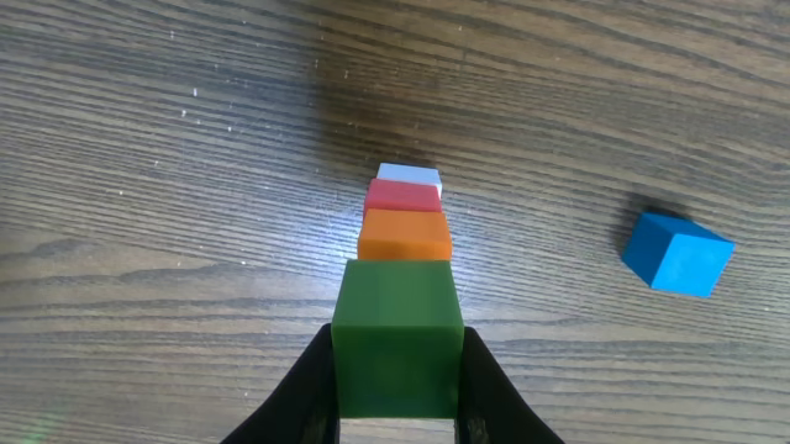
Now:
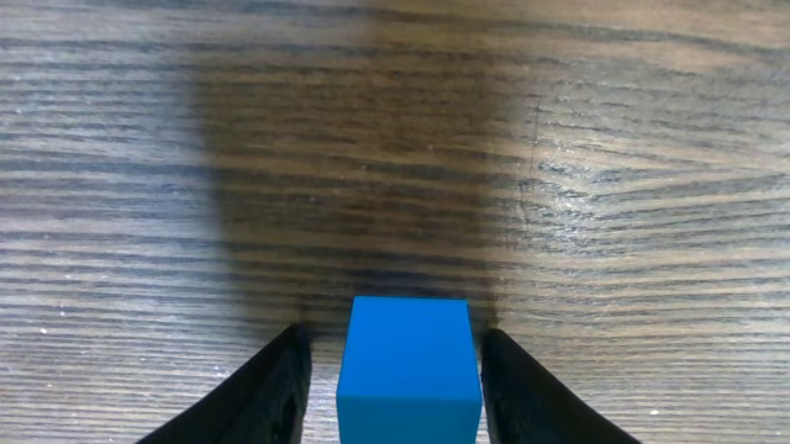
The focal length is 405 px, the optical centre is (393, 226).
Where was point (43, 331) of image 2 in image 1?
[467, 212]
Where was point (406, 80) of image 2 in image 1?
[707, 113]
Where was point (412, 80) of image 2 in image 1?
[709, 113]
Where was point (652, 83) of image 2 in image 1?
out of view
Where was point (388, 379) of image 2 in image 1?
[690, 234]
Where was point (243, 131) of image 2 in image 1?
[632, 122]
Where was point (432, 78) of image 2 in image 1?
[717, 113]
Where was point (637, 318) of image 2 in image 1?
[771, 245]
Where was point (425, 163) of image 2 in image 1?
[700, 149]
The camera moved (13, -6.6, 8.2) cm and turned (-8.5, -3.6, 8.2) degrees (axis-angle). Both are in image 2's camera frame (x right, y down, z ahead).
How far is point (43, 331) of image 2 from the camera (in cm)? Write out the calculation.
Match in image 1: (467, 212)
Lens distortion: small
With the camera's turn undone = (467, 212) rotated by (8.5, 3.6, -8.2) degrees = (488, 138)
Disparity in x = 488 − 43 = 445 px
Pixels from centre = 488 − 393 = 95 px
Depth = (focal length × move right − pixels from centre × move ahead) / disparity = (405 × 13 − 95 × 8.2) / 445 = (5265 − 779) / 445 = 4486 / 445 = 10.1 cm
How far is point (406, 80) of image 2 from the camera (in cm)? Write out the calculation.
Match in image 1: (707, 113)
Lens distortion: small
With the camera's turn undone = (707, 113) rotated by (8.5, 3.6, -8.2) degrees = (746, -16)
Disparity in x = 746 − 406 = 340 px
Pixels from centre = 746 − 393 = 353 px
Depth = (focal length × move right − pixels from centre × move ahead) / disparity = (405 × 13 − 353 × 8.2) / 340 = (5265 − 2894.6) / 340 = 2370.4 / 340 = 7.0 cm
